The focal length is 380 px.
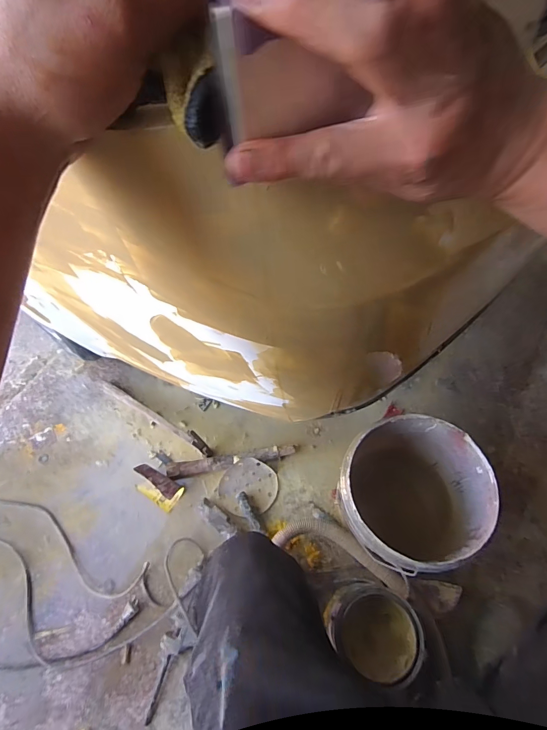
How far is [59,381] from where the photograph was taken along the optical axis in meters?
1.087

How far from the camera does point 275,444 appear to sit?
96.6 cm

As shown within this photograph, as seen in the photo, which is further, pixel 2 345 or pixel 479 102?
pixel 2 345

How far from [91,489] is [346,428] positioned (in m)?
0.654

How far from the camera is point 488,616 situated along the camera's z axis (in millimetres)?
752

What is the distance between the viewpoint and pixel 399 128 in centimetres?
19.0

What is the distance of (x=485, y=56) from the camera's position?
18.4 cm

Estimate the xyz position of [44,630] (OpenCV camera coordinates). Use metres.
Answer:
(-0.479, 0.555, 0.798)

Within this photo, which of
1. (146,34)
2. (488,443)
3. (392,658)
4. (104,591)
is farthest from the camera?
(488,443)

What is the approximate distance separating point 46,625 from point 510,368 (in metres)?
1.265

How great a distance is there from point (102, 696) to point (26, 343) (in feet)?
3.139

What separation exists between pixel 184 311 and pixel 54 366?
0.963m

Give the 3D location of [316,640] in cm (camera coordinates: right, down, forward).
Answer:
(6.1, 38.9, 53.9)

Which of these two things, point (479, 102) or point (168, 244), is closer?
point (479, 102)

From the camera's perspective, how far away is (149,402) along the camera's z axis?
103.1 centimetres

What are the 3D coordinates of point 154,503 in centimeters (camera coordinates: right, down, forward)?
(-28.5, 33.3, 91.5)

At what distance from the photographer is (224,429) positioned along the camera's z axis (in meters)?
0.996

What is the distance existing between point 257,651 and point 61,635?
1.796 feet

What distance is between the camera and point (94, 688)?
76.4 centimetres

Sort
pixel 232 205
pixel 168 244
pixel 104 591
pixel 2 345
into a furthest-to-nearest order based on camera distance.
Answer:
pixel 104 591, pixel 168 244, pixel 232 205, pixel 2 345

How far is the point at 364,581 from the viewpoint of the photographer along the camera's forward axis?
2.661ft

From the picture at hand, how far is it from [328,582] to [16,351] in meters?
1.117

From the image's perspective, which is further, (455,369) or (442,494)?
(455,369)
